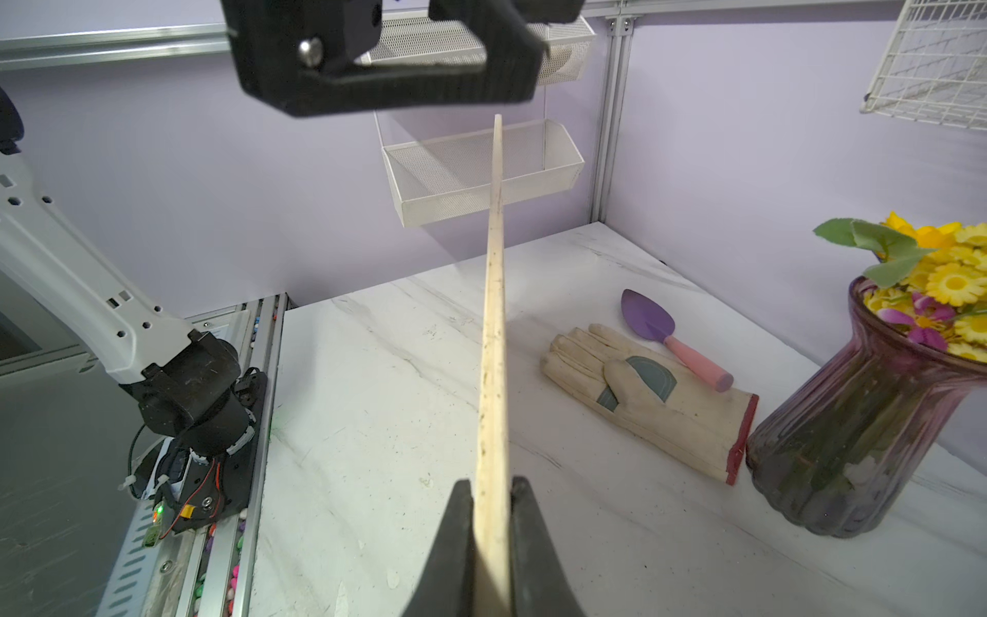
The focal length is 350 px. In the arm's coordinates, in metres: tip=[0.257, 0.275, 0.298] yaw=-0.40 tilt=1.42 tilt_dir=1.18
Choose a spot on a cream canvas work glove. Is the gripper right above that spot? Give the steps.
Cream canvas work glove: pixel (632, 384)
Going straight down, the gripper lands at: (489, 498)
Offset right in the image ≈ 0.175 m
Offset up in the image ≈ 0.259 m
Image right, in the arm's axes = (cos(yaw), sin(yaw)) = (cos(-0.40), sin(-0.40)) = (0.921, -0.389)
Image up, in the arm's axes = (-sin(yaw), cos(yaw)) = (0.389, 0.921)
Move = offset right · image right + offset up · image up = 0.175 · (0.921, -0.389) + 0.259 · (0.389, 0.921) = (0.262, 0.170) m
Target = tip + move = (0.257, 0.275) + (0.262, 0.170) = (0.519, 0.445) m
Length of the move = √(0.262² + 0.170²) = 0.312 m
Lined up (within 0.02 m)? 0.312 ≥ 0.02, so no
